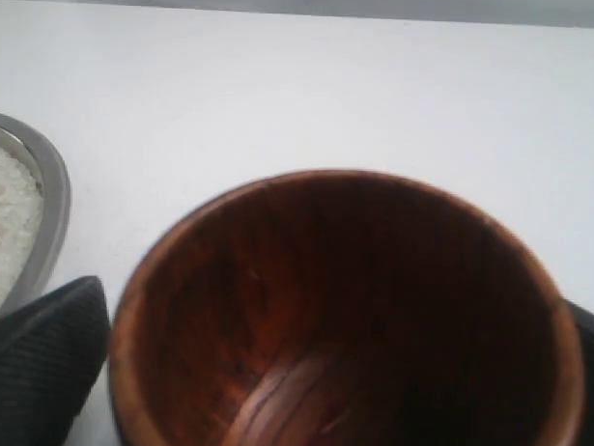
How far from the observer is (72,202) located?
0.220 m

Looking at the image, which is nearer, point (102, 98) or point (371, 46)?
point (102, 98)

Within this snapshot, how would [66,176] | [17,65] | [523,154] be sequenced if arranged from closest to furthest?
[66,176]
[523,154]
[17,65]

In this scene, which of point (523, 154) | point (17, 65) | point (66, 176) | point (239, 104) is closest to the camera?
point (66, 176)

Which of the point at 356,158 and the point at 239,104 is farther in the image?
the point at 239,104

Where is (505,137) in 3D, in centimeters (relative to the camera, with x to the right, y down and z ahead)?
(11.1, -4.5, 25.3)

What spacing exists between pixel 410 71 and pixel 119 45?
0.221 meters

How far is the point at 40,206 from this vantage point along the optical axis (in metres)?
0.170

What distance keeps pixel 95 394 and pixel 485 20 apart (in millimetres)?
491

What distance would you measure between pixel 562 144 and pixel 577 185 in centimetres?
3.7

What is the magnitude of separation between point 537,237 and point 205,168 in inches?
6.05

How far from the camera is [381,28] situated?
0.381m

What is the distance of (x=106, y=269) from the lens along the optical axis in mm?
188

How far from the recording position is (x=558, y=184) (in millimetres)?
221

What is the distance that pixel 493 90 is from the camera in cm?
29.5

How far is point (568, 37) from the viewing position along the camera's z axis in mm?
357

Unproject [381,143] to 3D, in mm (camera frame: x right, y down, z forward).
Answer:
(45, -42, 252)

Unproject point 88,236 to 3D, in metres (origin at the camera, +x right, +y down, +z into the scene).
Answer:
(-0.088, 0.005, 0.203)

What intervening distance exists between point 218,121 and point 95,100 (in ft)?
0.281

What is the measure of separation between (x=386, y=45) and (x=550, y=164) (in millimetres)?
169

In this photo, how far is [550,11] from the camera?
46.0 cm

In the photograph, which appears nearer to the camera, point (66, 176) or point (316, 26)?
point (66, 176)

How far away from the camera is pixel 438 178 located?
22.7 centimetres
